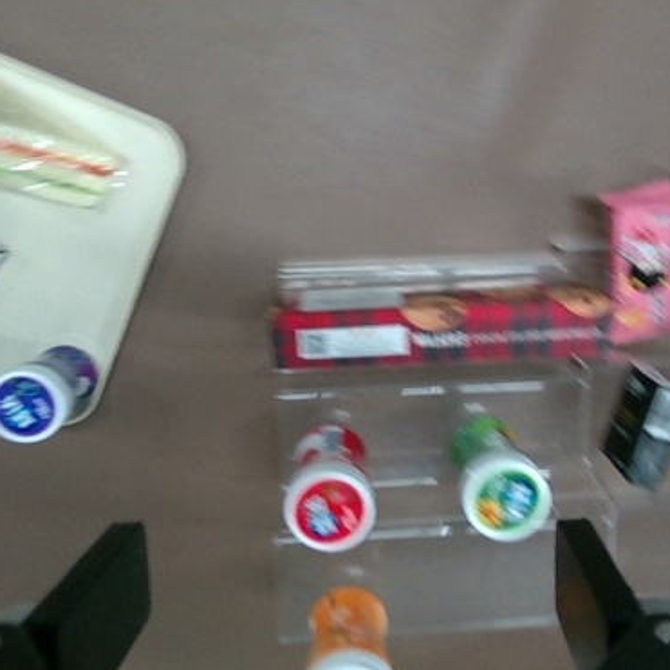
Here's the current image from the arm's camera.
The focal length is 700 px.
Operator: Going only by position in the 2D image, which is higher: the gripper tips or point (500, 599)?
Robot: The gripper tips
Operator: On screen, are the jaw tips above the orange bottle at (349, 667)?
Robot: Yes
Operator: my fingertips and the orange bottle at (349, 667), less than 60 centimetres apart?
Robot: Yes
